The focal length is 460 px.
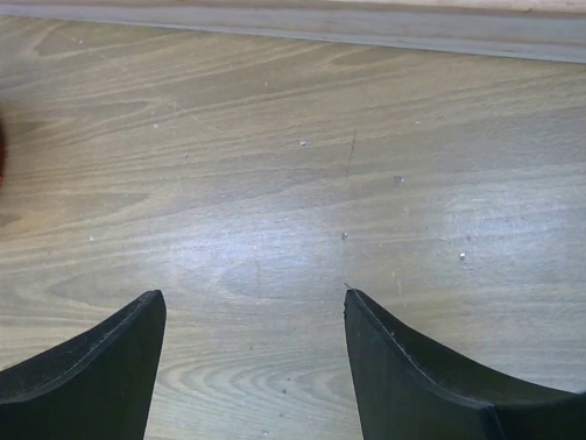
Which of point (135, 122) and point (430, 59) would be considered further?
point (135, 122)

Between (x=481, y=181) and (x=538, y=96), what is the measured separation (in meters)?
0.057

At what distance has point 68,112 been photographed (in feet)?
1.248

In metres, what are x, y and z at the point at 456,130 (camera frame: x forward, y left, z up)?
(0.281, -0.097, 0.053)

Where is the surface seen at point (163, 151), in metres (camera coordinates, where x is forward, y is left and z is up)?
(0.345, 0.098, 0.051)

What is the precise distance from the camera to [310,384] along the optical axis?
0.951 feet

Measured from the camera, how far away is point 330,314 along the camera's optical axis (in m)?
0.291

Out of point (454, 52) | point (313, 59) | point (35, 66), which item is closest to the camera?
point (454, 52)

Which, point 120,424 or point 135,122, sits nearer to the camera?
point 120,424

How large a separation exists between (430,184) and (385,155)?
1.32 inches

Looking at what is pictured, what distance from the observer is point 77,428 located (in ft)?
0.257

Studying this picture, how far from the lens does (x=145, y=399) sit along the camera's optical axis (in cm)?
12.2

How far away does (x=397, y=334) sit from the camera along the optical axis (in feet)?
0.336

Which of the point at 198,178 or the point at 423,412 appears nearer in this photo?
the point at 423,412

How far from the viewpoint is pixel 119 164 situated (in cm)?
35.7

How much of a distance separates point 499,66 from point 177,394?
0.299 meters

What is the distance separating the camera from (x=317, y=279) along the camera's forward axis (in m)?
0.297

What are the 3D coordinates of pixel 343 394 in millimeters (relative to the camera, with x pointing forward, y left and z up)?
(283, -31, -109)

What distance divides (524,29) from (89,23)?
33.1cm

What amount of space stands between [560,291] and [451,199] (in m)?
0.077

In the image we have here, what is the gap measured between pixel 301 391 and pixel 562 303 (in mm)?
161

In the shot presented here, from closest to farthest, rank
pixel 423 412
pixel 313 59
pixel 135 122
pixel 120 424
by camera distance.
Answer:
pixel 423 412
pixel 120 424
pixel 313 59
pixel 135 122

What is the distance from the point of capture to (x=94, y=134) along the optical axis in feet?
1.209
